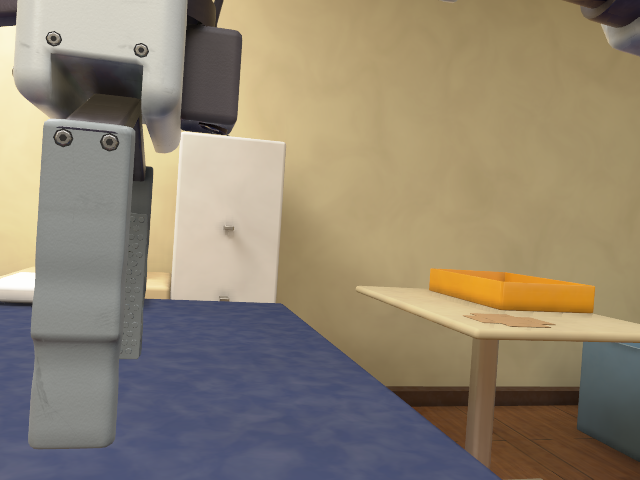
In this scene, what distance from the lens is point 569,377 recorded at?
375.4cm

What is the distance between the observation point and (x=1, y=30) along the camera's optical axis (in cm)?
292.0

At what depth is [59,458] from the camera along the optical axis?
0.53m

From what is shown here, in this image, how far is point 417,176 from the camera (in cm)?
346.7

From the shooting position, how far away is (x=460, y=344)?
356.6cm

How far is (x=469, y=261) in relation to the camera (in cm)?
356.3

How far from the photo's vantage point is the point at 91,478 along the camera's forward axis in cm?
49.3

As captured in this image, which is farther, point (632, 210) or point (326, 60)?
point (632, 210)

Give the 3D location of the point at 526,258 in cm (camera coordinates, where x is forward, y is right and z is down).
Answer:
(365.5, 129.9, 11.6)

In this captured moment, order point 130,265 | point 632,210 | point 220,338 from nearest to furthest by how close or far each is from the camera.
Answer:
1. point 130,265
2. point 220,338
3. point 632,210

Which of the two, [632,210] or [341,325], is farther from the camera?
[632,210]

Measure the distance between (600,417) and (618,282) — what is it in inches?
47.20

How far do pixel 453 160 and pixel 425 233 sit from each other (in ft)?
1.56

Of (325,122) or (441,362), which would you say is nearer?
(325,122)

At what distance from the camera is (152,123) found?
0.19 metres

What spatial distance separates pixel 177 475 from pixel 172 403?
0.21 metres

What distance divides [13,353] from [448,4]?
3.27 m

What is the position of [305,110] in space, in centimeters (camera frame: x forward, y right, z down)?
(329.6, -8.2, -73.5)

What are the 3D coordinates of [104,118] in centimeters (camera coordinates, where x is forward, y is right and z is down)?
(17.6, -6.5, -3.7)

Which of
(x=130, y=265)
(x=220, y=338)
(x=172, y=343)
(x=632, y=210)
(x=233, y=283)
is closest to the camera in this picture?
(x=130, y=265)

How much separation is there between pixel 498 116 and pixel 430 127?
459 millimetres

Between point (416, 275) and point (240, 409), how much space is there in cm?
286.1

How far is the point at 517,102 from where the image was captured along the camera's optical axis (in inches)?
142.02
